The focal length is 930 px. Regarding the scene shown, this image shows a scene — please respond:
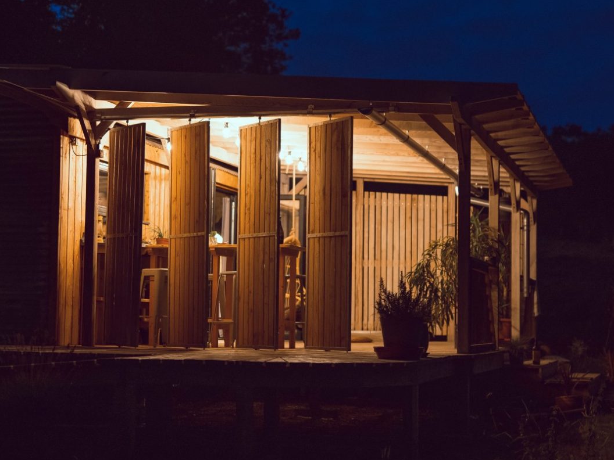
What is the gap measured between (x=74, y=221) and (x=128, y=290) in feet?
3.59

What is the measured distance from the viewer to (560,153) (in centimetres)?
3789

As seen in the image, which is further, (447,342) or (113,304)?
(447,342)

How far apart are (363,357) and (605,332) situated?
11.8m

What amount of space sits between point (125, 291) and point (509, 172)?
194 inches

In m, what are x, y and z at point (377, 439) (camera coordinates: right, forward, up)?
(0.59, 7.87, -1.77)

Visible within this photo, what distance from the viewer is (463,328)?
8462mm

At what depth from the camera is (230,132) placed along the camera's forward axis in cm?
1030

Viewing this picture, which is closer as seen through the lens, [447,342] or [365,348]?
[365,348]

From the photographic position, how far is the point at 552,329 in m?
20.2

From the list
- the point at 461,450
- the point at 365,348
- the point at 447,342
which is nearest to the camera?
the point at 461,450

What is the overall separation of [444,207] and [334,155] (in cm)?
519

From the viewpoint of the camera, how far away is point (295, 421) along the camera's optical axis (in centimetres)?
946

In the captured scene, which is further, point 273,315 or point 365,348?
point 365,348

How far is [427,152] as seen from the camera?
34.5 feet

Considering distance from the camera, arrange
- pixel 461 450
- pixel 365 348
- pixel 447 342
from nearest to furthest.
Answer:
pixel 461 450 → pixel 365 348 → pixel 447 342

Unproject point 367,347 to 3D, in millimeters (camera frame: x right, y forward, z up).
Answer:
(659, 10265, -1293)

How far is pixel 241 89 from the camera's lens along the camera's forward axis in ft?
27.5

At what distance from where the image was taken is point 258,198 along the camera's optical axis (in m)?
8.71

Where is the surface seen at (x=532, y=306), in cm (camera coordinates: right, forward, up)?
(308, 1282, -104)

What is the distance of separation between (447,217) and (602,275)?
13.0m

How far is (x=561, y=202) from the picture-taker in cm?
3443

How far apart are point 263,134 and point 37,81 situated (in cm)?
215
